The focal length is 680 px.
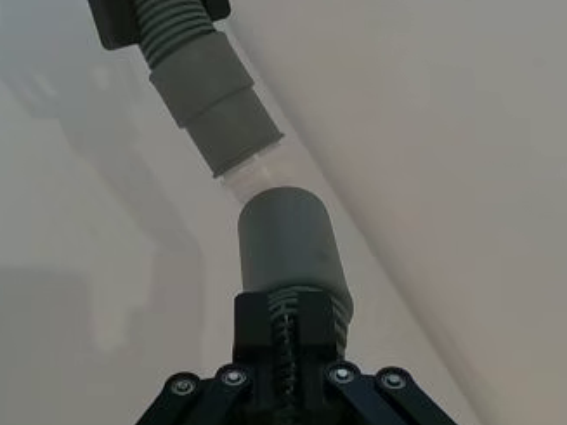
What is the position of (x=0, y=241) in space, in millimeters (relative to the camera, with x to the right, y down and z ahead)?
(-118, 12, 280)

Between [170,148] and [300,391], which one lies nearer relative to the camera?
[300,391]

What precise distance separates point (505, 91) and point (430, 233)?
0.308ft

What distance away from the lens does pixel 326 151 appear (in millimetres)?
444

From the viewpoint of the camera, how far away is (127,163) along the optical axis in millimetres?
341

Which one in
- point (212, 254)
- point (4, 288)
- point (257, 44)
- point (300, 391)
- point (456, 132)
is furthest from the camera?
point (257, 44)

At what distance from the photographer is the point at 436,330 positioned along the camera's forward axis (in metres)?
0.391

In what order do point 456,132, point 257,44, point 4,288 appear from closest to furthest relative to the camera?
point 4,288
point 456,132
point 257,44

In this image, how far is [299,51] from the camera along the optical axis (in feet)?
1.560

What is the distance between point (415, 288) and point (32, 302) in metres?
0.222

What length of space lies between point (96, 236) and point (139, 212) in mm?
28

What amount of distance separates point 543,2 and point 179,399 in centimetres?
30.8

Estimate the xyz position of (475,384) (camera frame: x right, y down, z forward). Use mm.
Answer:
(107, 96, 382)

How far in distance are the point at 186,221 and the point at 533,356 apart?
206 mm

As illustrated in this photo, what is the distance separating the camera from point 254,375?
150mm

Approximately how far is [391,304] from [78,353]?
18.5cm

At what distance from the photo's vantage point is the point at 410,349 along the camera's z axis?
372 mm

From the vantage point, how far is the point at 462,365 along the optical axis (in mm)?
384

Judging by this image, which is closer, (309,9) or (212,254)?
(212,254)

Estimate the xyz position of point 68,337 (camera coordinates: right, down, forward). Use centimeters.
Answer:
(-8.7, 5.1, 27.1)

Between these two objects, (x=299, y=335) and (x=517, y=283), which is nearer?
(x=299, y=335)

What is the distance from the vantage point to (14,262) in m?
0.277

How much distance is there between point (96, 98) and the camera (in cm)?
35.5
